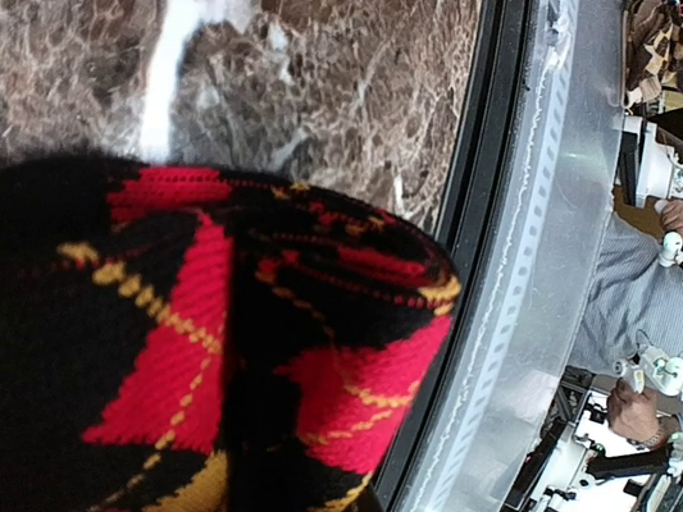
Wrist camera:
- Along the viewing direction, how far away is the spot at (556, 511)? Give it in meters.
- The depth is 2.459 m.
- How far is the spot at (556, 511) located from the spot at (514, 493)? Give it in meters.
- Around 2.645 m.
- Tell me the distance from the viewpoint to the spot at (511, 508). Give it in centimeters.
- The depth is 64.1 cm.
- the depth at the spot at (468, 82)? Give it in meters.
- Close to 0.135 m.
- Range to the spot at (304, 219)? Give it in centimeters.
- That's 6.9 cm.
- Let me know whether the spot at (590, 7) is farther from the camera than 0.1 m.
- Yes.
